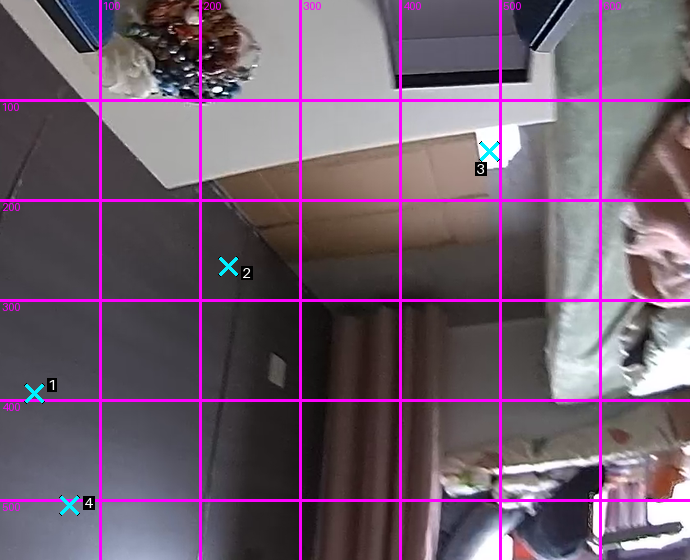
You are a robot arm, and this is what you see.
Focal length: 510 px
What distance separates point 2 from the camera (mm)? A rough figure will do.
1341
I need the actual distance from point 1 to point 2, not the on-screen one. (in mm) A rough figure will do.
699
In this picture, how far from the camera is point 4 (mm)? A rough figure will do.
746
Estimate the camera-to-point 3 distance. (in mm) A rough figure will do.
1141
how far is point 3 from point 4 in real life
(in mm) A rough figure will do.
1165
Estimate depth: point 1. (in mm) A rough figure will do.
714
